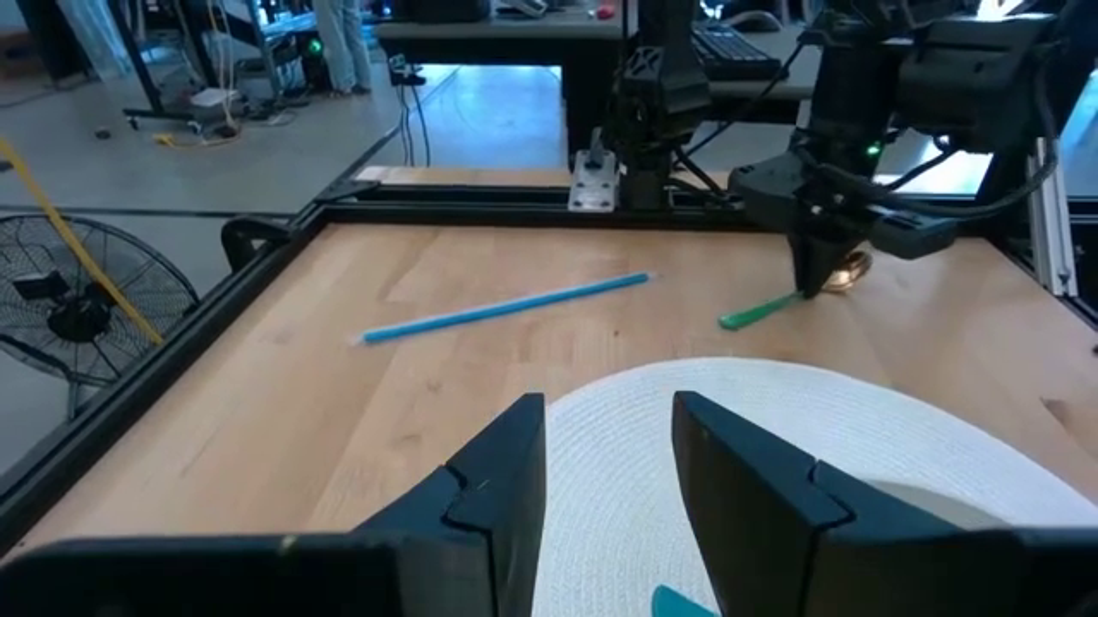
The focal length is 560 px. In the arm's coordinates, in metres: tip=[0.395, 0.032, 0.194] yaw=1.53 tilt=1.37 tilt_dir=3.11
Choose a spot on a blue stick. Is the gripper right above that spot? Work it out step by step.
Blue stick: pixel (508, 307)
Going straight down, the gripper lands: below the picture
Gap right in the picture ~ -0.055 m
Gap up in the picture ~ 0.333 m
Picture right, in the arm's axes = (cos(yaw), sin(yaw)) = (cos(1.53), sin(1.53)) = (0.041, 0.999)
Picture up, in the arm's axes = (-sin(yaw), cos(yaw)) = (-0.999, 0.041)
Move = gap right * picture right + gap up * picture up = -0.055 * (0.041, 0.999) + 0.333 * (-0.999, 0.041) = (-0.335, -0.041) m
New position = tip + move = (0.395, 0.032) + (-0.335, -0.041) = (0.060, -0.009) m
Length of the move = sqrt((-0.335)**2 + (-0.041)**2) = 0.337 m
Lined up (within 0.02 m)? 0.337 >= 0.02, so no
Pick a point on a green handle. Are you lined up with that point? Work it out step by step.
Green handle: pixel (738, 319)
Going straight down, the gripper lands: below the picture
Gap right in the picture ~ 0.140 m
Gap up in the picture ~ 0.312 m
Picture right, in the arm's axes = (cos(yaw), sin(yaw)) = (cos(1.53), sin(1.53)) = (0.041, 0.999)
Picture up, in the arm's axes = (-sin(yaw), cos(yaw)) = (-0.999, 0.041)
Move = gap right * picture right + gap up * picture up = 0.140 * (0.041, 0.999) + 0.312 * (-0.999, 0.041) = (-0.306, 0.153) m
New position = tip + move = (0.395, 0.032) + (-0.306, 0.153) = (0.089, 0.185) m
Length of the move = sqrt((-0.306)**2 + 0.153**2) = 0.342 m
Lined up (within 0.02 m)? 0.342 >= 0.02, so no
